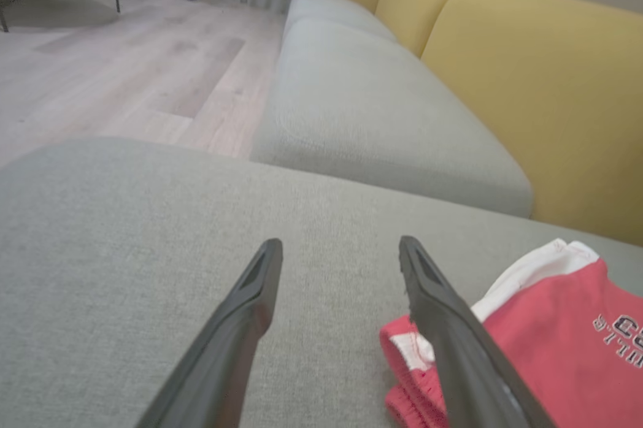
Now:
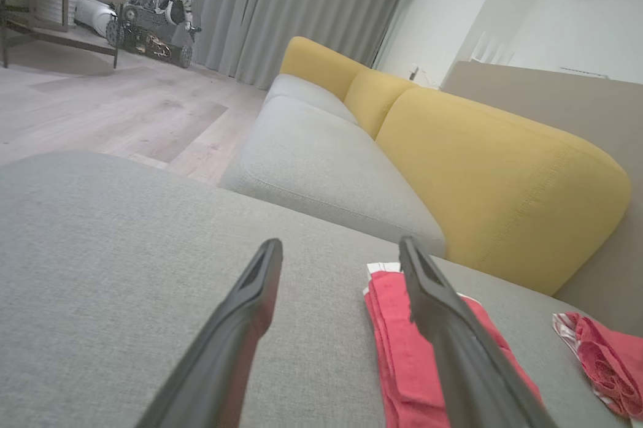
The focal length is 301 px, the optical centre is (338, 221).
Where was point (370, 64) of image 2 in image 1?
out of view
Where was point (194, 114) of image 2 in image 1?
[211, 54]
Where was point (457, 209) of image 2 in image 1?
[545, 147]
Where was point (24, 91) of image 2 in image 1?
[30, 57]
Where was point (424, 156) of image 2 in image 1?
[492, 77]
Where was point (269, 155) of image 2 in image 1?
[308, 104]
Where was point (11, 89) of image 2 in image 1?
[17, 57]
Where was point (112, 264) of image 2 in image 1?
[134, 348]
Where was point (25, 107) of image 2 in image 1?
[34, 75]
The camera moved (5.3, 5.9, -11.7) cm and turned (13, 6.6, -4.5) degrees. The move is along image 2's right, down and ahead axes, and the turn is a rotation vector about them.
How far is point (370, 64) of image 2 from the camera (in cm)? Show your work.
In image 1: out of view, so can't triangulate
Depth ~ 351.1 cm
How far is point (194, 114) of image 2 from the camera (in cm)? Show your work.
In image 1: (211, 54)
Lens distortion: small
With the camera's turn undone = (211, 54) rotated by (-13, -6.6, 4.5) degrees = (193, 119)
Shift in y = 119 - 114 = 5 px, too small to triangulate
Depth ~ 179.9 cm
